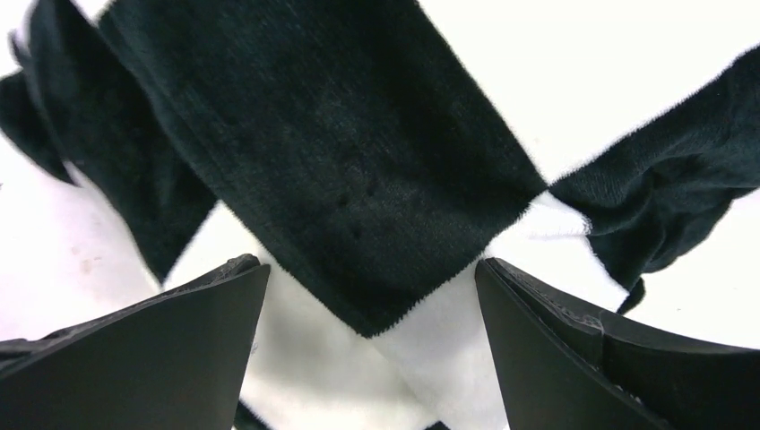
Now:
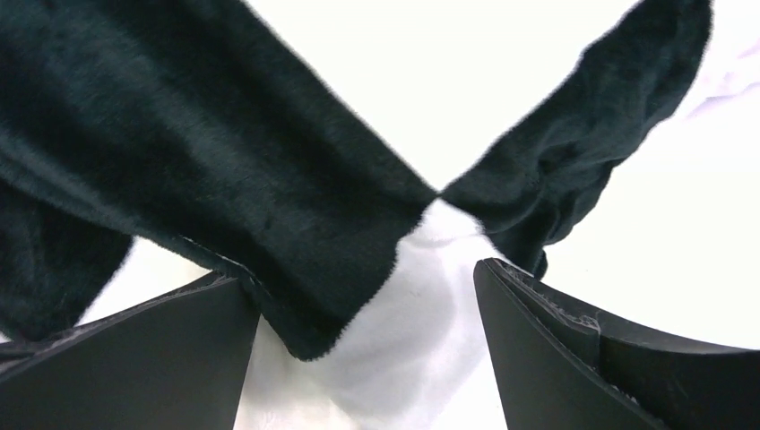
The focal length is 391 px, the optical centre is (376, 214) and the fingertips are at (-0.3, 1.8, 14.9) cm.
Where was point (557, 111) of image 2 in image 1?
[691, 118]
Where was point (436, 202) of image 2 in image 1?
[544, 195]
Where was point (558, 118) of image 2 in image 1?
[692, 127]
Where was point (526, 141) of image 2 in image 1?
[651, 144]
